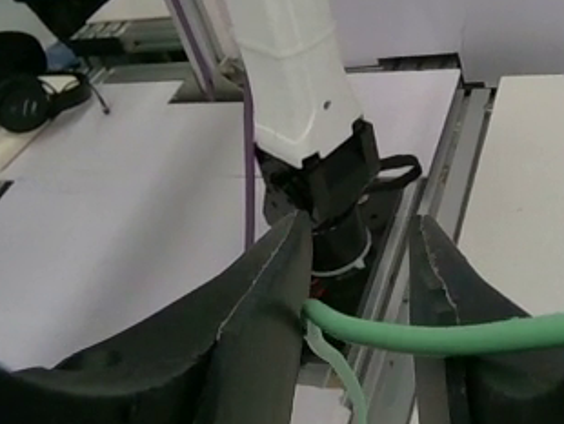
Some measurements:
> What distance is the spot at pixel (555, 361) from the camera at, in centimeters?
The estimated depth of the spot at pixel (555, 361) from the camera is 7.4cm.
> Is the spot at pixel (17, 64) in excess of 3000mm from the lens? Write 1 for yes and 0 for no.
0
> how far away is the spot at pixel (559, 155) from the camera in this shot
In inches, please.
The estimated depth of the spot at pixel (559, 155) from the camera is 24.7in.
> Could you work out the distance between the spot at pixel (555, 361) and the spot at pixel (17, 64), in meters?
The spot at pixel (555, 361) and the spot at pixel (17, 64) sit about 1.564m from each other.
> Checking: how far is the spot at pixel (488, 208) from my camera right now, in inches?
Looking through the camera, the spot at pixel (488, 208) is about 23.9in away.
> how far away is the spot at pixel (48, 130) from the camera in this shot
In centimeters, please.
The spot at pixel (48, 130) is at a depth of 96.2cm.
